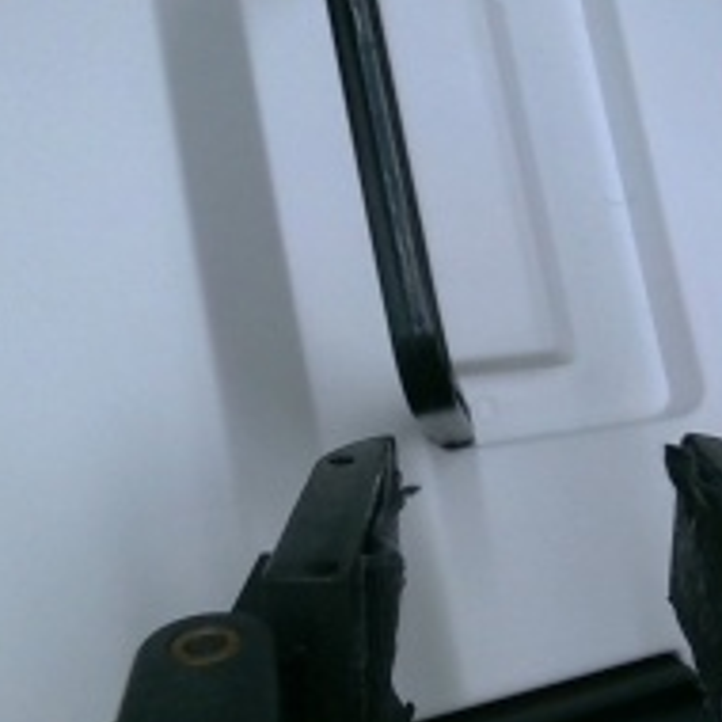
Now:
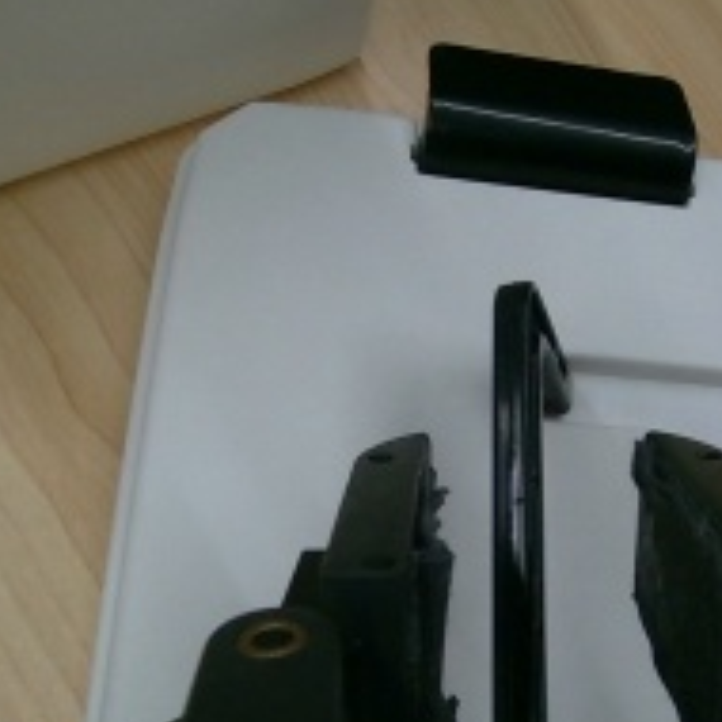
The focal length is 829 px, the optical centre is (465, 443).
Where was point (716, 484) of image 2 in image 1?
on the gripper
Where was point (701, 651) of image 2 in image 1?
on the gripper
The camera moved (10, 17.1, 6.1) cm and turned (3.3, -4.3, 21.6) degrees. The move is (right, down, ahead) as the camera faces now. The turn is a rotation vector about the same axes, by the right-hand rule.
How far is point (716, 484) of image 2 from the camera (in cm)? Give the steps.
In image 1: it moves with the camera, so can't triangulate
Depth ≈ 8.9 cm
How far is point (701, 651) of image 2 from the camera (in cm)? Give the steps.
In image 1: it moves with the camera, so can't triangulate
Depth ≈ 8.2 cm
